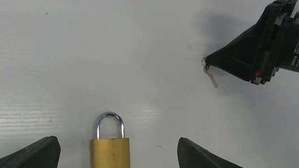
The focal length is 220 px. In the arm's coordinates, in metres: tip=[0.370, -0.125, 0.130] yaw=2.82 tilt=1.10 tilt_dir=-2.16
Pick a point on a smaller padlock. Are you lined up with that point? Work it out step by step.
Smaller padlock: pixel (110, 151)
Spot straight below the gripper: (72, 143)
Gap right in the picture ≈ 0.042 m
Gap up in the picture ≈ -0.009 m
Picture right, in the arm's axes = (cos(yaw), sin(yaw)) = (cos(2.82), sin(2.82)) = (-0.949, 0.316)
Picture up, in the arm's axes = (-sin(yaw), cos(yaw)) = (-0.316, -0.949)
Move = gap right × picture right + gap up × picture up = 0.042 × (-0.949, 0.316) + (-0.009) × (-0.316, -0.949) = (-0.037, 0.022) m
Goal = tip + move = (0.370, -0.125) + (-0.037, 0.022) = (0.333, -0.103) m
Distance to move = √((-0.037)² + 0.022²) = 0.043 m
Lined up (within 0.02 m)? 0.043 ≥ 0.02, so no
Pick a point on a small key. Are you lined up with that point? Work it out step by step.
Small key: pixel (212, 78)
Spot straight below the gripper: (72, 143)
Gap right in the picture ≈ 0.233 m
Gap up in the picture ≈ 0.113 m
Picture right, in the arm's axes = (cos(yaw), sin(yaw)) = (cos(2.82), sin(2.82)) = (-0.949, 0.316)
Picture up, in the arm's axes = (-sin(yaw), cos(yaw)) = (-0.316, -0.949)
Move = gap right × picture right + gap up × picture up = 0.233 × (-0.949, 0.316) + 0.113 × (-0.316, -0.949) = (-0.257, -0.034) m
Goal = tip + move = (0.370, -0.125) + (-0.257, -0.034) = (0.113, -0.159) m
Distance to move = √((-0.257)² + (-0.034)²) = 0.259 m
Lined up (within 0.02 m)? 0.259 ≥ 0.02, so no
